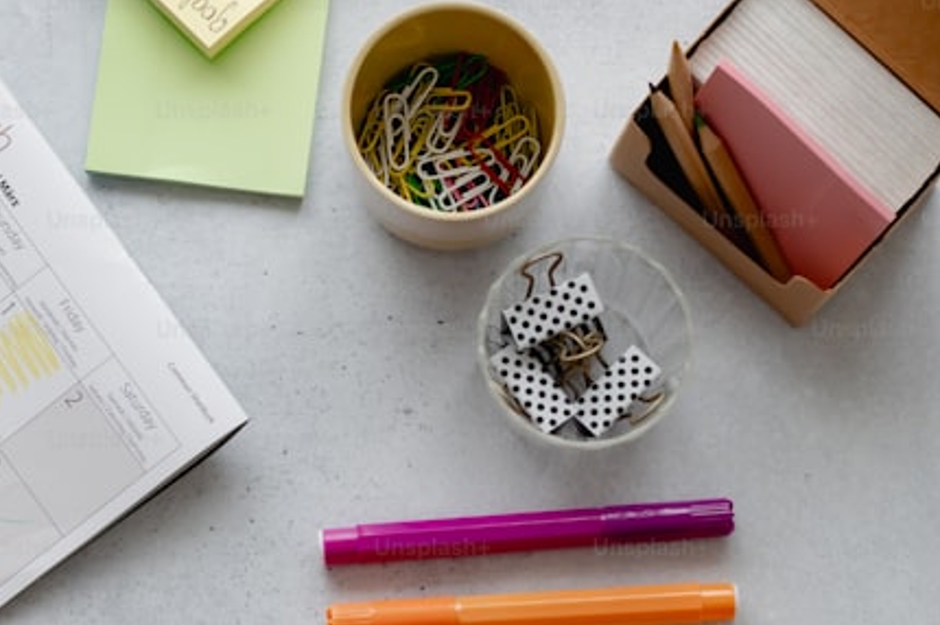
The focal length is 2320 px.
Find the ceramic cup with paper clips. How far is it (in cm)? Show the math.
Pixel: (455, 154)
Edge pixels: (449, 3), (453, 250)
Apparent size = √((453 - 449)² + (250 - 3)²) = 247 px
True size ≈ 8.4 cm
Depth = focal length × true size / apparent size = 2320 × 8.4 / 247 = 78.9 cm
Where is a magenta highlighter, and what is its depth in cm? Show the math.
Pixel: (530, 529)
Edge pixels: (324, 547), (731, 516)
Apparent size = √((731 - 324)² + (547 - 516)²) = 408 px
True size ≈ 14.0 cm
Depth = focal length × true size / apparent size = 2320 × 14.0 / 408 = 79.6 cm
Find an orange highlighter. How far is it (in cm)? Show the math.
Pixel: (530, 610)
Edge pixels: (324, 619), (731, 602)
Apparent size = √((731 - 324)² + (619 - 602)²) = 407 px
True size ≈ 13.9 cm
Depth = focal length × true size / apparent size = 2320 × 13.9 / 407 = 79.2 cm
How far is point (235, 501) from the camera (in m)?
0.81
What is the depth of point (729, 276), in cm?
81.1
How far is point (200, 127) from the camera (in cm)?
81.2
